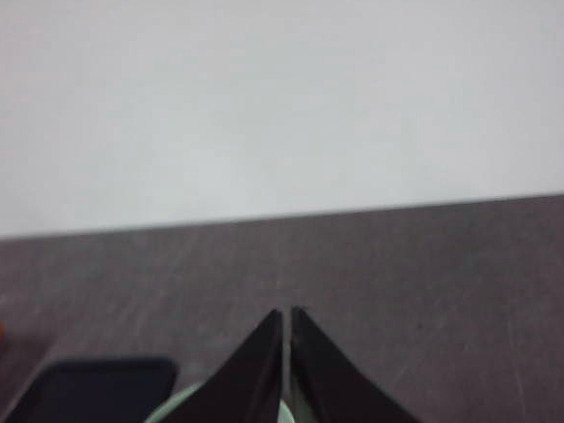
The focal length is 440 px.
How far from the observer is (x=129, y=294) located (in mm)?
624

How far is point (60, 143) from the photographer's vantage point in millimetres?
746

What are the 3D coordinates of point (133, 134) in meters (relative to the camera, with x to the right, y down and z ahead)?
(-0.244, -0.127, 0.728)

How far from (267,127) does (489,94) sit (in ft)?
1.102

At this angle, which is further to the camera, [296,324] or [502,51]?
[502,51]

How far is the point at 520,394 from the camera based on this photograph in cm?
40.5

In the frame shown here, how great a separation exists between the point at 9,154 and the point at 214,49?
1.341 ft

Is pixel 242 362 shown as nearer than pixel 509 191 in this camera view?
Yes

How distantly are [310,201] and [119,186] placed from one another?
13.19 inches

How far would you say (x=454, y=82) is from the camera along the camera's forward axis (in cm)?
64.9

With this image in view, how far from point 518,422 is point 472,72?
47.0 cm

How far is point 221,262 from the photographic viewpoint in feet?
2.185

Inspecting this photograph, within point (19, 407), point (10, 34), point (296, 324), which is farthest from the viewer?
point (10, 34)

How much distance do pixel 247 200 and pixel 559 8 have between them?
53.4cm

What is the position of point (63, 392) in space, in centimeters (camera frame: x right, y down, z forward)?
(-23.5, 19.5, 47.4)

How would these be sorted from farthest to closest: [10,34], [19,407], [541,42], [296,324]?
[10,34] → [541,42] → [19,407] → [296,324]

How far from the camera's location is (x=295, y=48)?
64.4 centimetres

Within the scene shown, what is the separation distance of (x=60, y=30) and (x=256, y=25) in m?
0.293

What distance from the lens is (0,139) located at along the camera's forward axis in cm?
75.0

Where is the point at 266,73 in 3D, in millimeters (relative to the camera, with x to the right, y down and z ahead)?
(-23, -208, 664)

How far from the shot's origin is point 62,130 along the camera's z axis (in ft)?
2.410

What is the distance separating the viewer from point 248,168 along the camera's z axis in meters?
0.738

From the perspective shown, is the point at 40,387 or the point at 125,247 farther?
the point at 125,247
